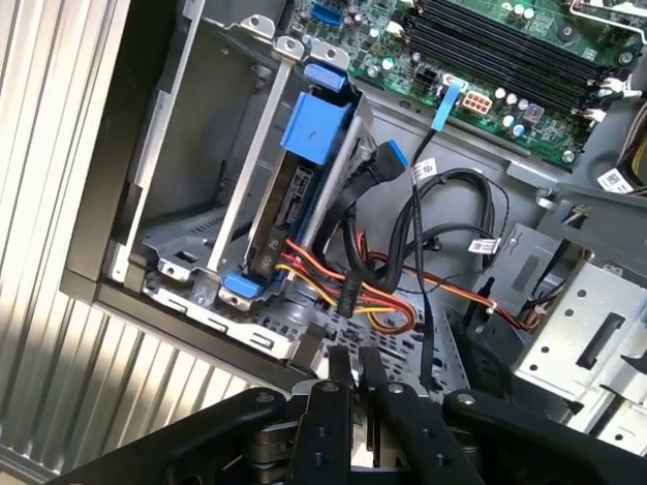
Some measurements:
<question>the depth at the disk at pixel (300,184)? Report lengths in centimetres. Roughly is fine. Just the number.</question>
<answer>20</answer>
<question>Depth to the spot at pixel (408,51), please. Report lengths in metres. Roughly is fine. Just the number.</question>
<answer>0.30</answer>
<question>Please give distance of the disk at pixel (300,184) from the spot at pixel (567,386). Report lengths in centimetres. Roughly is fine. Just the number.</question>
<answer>16</answer>
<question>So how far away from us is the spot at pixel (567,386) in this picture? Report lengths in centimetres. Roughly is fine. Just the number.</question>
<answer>19</answer>
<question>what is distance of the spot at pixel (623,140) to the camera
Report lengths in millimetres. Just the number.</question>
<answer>305</answer>
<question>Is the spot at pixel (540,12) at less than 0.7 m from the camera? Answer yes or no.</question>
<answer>Yes</answer>
